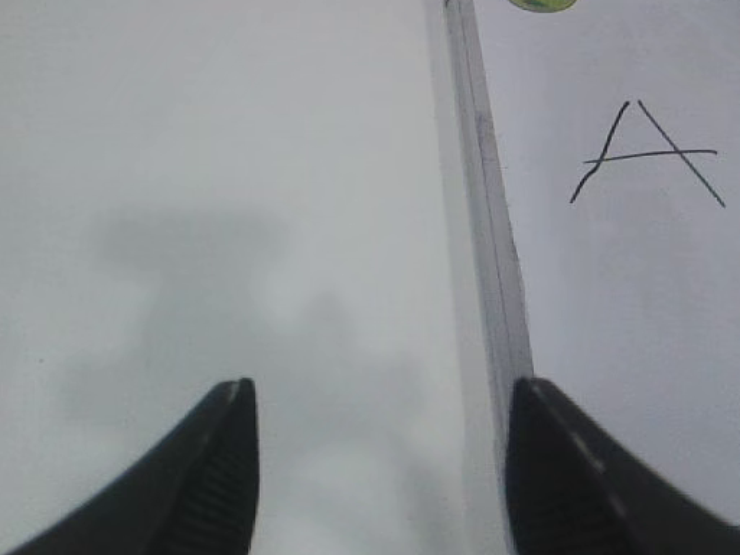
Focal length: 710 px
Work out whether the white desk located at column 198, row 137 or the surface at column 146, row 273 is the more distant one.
It's the white desk located at column 198, row 137.
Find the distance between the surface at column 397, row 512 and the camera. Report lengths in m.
Its depth is about 0.327 metres.
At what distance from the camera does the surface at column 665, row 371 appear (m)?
That's 0.365 metres.
